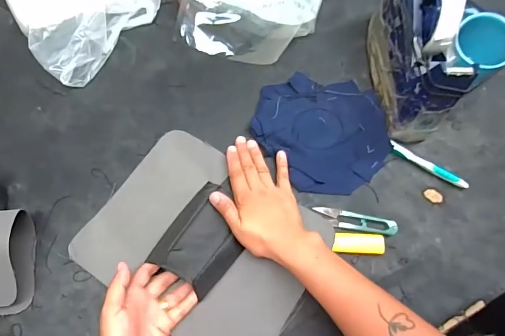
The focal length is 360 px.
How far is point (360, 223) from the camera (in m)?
0.459
